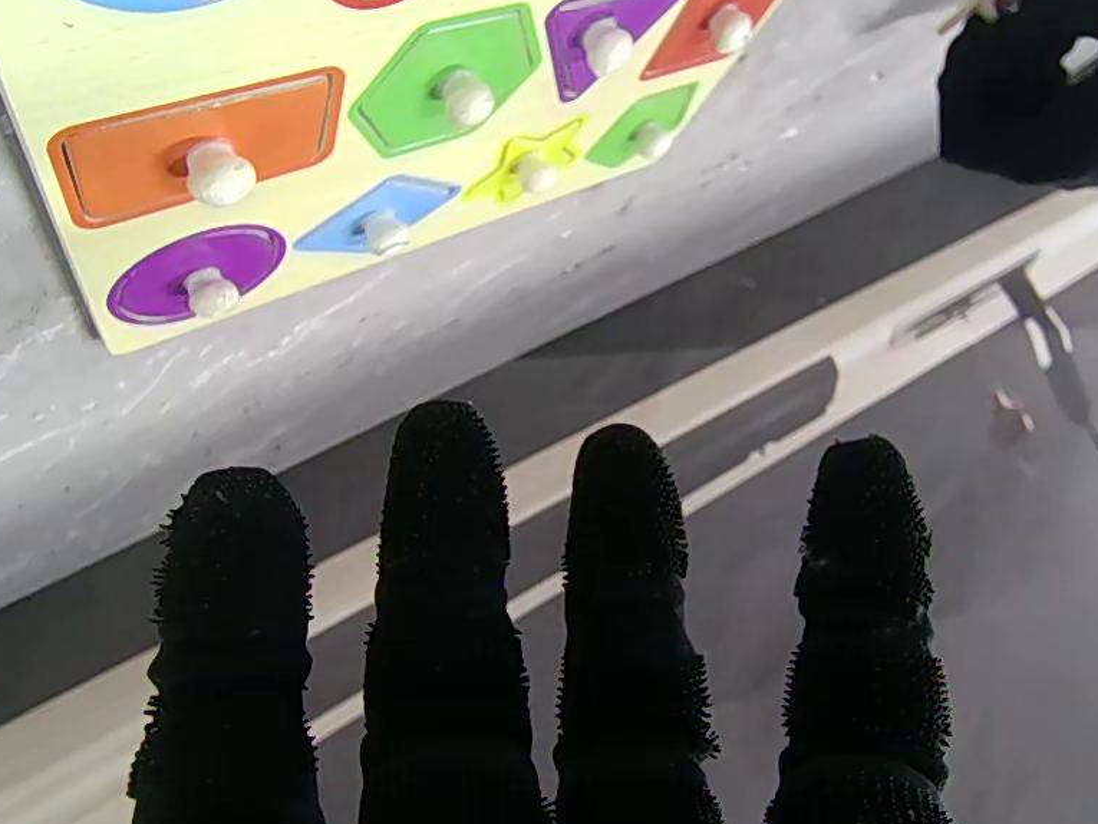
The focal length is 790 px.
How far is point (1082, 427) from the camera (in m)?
0.836
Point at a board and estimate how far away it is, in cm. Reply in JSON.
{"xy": [305, 95], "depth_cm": 17.3}
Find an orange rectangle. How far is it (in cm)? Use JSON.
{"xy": [119, 157], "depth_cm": 15.7}
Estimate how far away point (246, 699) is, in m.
0.089
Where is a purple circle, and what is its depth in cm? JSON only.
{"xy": [247, 250], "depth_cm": 21.9}
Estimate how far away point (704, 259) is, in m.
0.626
